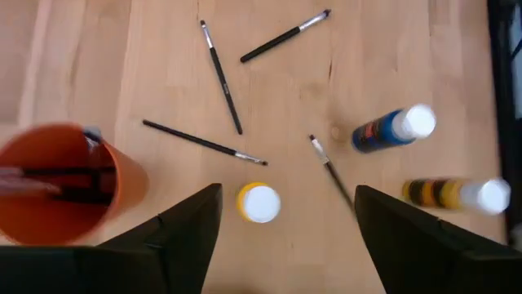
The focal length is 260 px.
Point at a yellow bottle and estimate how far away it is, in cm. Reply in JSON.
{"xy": [260, 202], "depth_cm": 19.2}
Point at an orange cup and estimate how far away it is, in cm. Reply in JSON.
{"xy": [60, 184], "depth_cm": 20.0}
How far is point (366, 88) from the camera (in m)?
0.328
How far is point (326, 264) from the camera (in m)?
0.291
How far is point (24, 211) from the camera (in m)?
0.180
